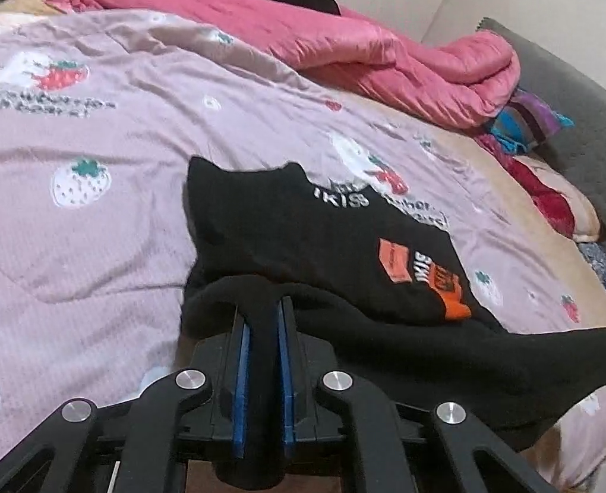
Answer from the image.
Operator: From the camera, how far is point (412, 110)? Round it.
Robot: 1.13m
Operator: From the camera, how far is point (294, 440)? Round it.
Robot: 0.07m
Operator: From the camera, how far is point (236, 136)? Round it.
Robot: 0.50m
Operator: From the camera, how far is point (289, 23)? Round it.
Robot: 0.81m
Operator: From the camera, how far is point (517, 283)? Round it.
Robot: 0.59m
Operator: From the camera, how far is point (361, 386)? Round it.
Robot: 0.08m
